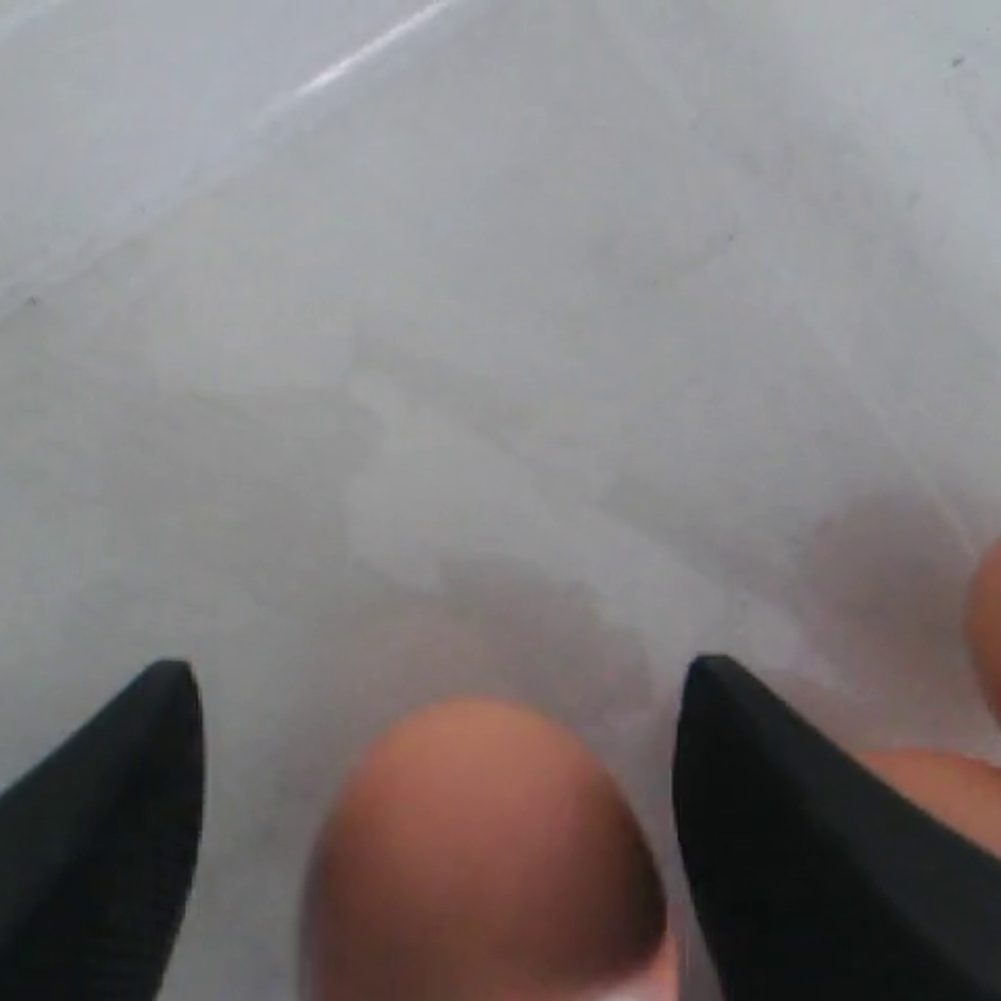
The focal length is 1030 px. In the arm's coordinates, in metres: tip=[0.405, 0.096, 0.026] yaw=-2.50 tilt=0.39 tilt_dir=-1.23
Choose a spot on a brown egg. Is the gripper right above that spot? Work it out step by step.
Brown egg: pixel (482, 870)
Where the gripper would land: (444, 730)
Gap right in the image ≈ 0.001 m
Gap up in the image ≈ -0.008 m
Image right, in the arm's axes = (cos(yaw), sin(yaw)) = (cos(-2.50), sin(-2.50)) = (-0.801, -0.598)
Image up, in the arm's axes = (-sin(yaw), cos(yaw)) = (0.598, -0.801)
Move = gap right × image right + gap up × image up = 0.001 × (-0.801, -0.598) + (-0.008) × (0.598, -0.801) = (-0.006, 0.006) m
Goal = tip + move = (0.405, 0.096) + (-0.006, 0.006) = (0.399, 0.102) m
Distance to move = √((-0.006)² + 0.006²) = 0.008 m
Lined up (within 0.02 m)? 0.008 < 0.02, so yes
